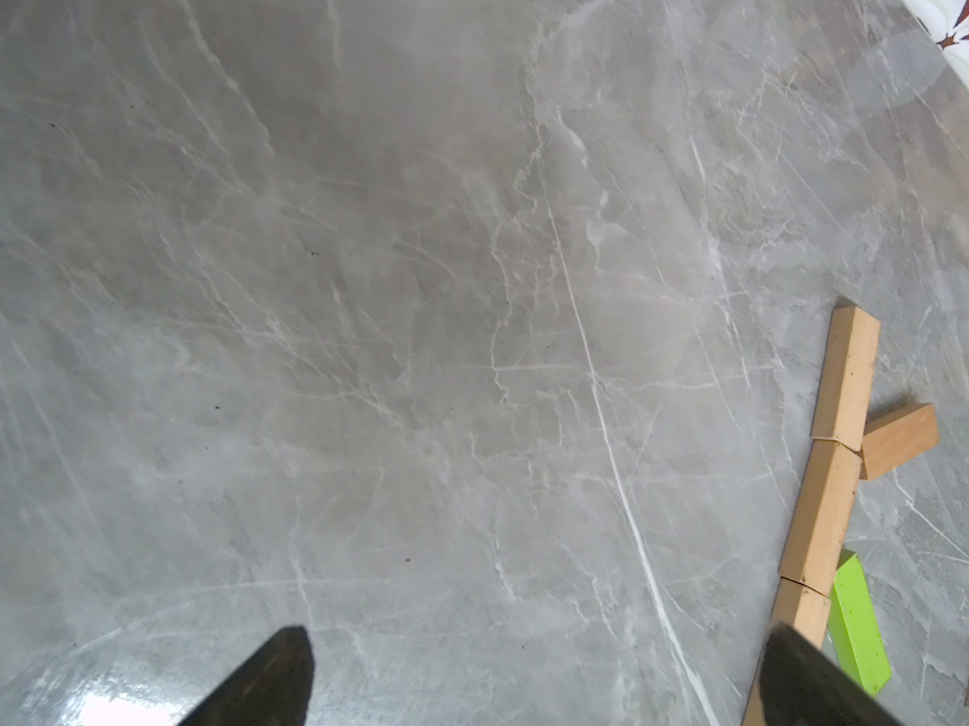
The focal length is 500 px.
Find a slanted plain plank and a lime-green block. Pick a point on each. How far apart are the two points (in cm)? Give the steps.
Slanted plain plank: pixel (845, 386), depth: about 28.4 cm
Lime-green block: pixel (855, 633), depth: about 27.9 cm
Offset in the image plane: about 12.9 cm
Depth offset = 28.4 - 27.9 = 0.5 cm
Distance = sqrt(offset in the image plane^2 + depth offset^2) = sqrt(12.9^2 + 0.5^2) = 12.9 cm
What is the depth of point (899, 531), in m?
0.321
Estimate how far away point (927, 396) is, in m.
0.340
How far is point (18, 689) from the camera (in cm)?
14.7
